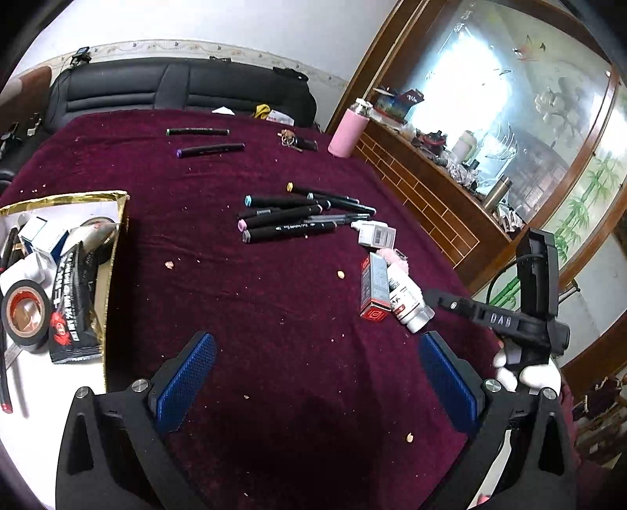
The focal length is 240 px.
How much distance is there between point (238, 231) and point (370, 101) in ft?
4.635

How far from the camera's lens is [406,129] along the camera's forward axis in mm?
1118

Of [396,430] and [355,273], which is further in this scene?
[355,273]

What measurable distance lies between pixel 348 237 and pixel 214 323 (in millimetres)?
248

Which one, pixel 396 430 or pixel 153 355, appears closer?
pixel 153 355

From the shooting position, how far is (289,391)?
7.27 inches

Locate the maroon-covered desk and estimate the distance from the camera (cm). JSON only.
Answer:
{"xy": [243, 298], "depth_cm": 22.7}

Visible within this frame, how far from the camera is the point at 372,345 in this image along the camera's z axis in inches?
9.97

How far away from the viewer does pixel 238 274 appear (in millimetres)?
243

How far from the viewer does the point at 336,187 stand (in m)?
0.480

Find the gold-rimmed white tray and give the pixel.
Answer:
(67, 198)

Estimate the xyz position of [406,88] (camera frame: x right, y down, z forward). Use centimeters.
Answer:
(59.2, -114.3, 114.9)

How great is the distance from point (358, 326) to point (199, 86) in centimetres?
143.8

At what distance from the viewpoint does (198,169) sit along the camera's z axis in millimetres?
333

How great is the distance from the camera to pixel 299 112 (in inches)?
53.41

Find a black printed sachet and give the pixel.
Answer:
(71,298)

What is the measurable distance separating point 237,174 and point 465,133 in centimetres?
117.5

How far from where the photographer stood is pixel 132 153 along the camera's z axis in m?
0.291

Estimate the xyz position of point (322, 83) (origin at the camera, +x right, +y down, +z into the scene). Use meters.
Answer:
(0.057, -1.370, 1.426)

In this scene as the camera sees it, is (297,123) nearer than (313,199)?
No
